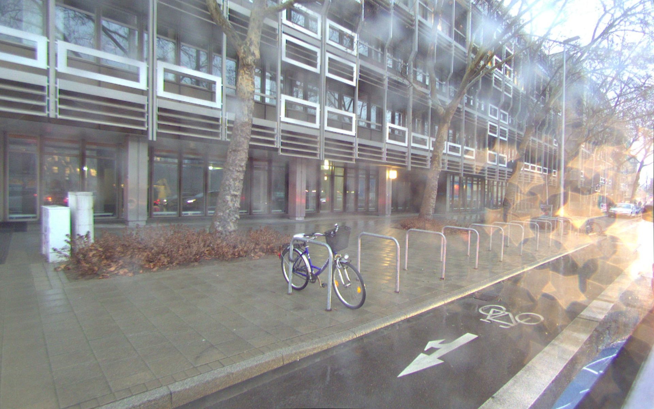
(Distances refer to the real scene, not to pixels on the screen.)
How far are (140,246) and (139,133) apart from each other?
6197 mm

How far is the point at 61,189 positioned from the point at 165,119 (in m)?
4.89

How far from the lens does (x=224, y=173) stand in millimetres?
8534

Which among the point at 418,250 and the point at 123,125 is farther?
the point at 123,125

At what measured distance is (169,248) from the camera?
657cm

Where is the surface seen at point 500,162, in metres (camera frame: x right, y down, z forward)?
(16.43, -3.38, 31.18)

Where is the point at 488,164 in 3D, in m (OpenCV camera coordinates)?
(14.56, -3.08, 29.60)

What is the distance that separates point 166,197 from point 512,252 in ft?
96.9

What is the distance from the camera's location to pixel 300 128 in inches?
595

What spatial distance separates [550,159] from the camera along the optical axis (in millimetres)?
43243

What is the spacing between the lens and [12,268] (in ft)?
19.0

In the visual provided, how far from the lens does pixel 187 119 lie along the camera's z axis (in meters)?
12.7

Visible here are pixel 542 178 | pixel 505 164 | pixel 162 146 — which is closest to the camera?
pixel 162 146

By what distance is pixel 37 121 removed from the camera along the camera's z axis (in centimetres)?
991

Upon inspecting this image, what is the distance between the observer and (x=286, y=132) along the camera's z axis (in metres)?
14.8

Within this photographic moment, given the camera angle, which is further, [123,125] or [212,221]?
[123,125]

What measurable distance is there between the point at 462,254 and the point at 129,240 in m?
7.80

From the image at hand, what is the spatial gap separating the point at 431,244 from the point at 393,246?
1407 mm

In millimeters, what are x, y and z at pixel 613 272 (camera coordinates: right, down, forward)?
(6231, 1488, 7236)

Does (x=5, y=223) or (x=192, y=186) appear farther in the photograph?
(x=192, y=186)

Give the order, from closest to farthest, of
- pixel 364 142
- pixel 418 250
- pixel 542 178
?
pixel 418 250 → pixel 364 142 → pixel 542 178

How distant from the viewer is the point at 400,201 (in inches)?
1190

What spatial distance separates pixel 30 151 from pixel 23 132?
659mm
